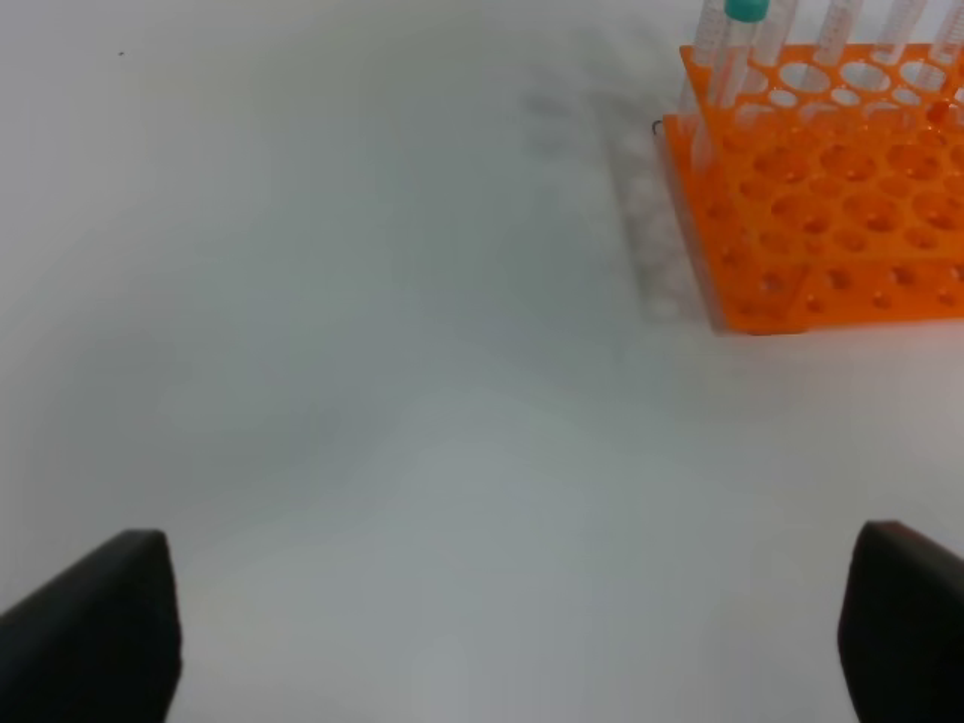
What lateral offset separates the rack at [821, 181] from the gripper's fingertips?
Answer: right: 13.8 centimetres
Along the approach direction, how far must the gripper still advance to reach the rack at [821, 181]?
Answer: 28.8 centimetres
